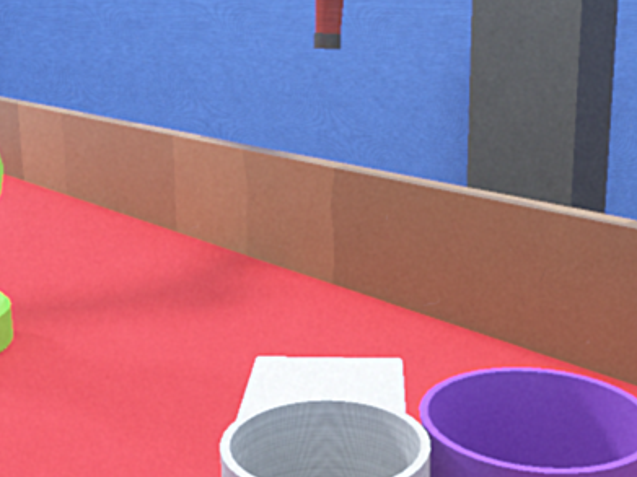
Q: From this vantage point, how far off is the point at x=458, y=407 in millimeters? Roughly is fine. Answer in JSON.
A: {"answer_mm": 402}
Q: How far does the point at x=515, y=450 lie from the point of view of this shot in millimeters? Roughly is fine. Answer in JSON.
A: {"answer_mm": 414}
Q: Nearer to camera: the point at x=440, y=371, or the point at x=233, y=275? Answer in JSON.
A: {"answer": "point at x=440, y=371"}
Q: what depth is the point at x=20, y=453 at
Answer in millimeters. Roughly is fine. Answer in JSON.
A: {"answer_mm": 572}
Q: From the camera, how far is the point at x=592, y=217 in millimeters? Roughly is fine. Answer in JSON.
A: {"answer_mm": 663}
